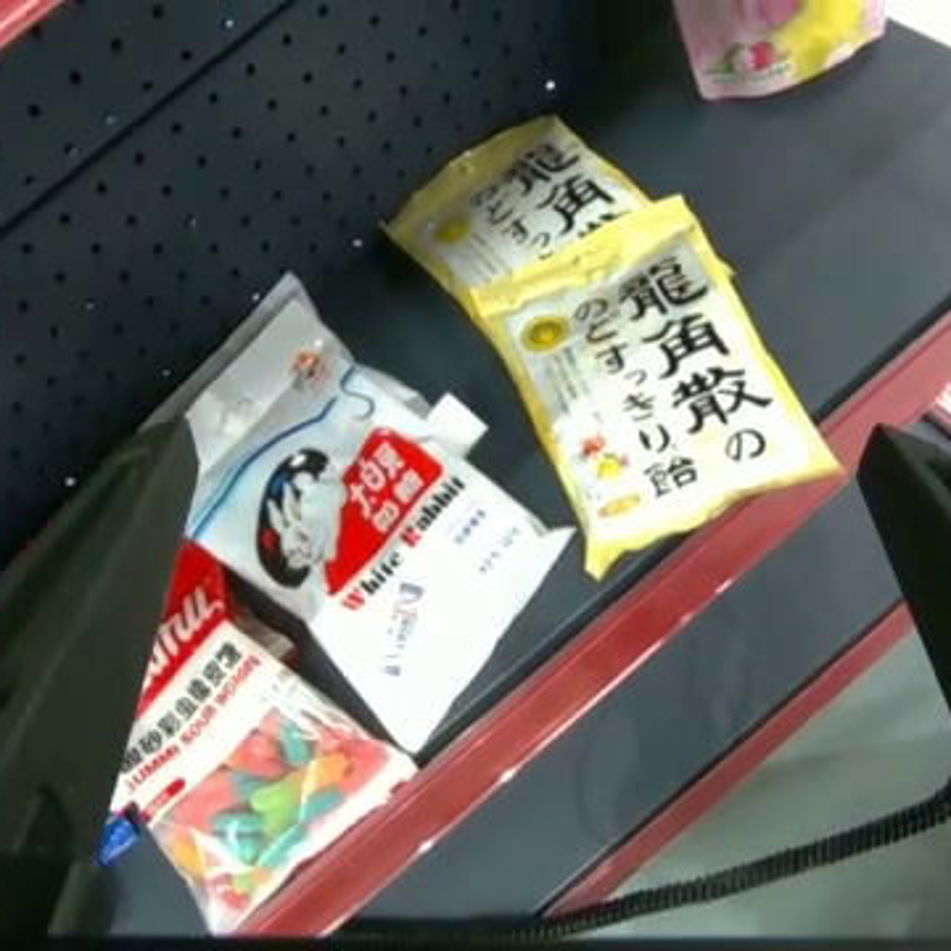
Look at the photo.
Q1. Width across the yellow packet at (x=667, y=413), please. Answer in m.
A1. 0.121 metres

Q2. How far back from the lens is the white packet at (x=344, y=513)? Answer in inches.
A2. 18.0 inches

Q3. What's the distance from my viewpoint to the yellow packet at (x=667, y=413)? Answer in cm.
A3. 45.0 centimetres

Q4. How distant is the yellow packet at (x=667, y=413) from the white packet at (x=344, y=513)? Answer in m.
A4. 0.174 metres

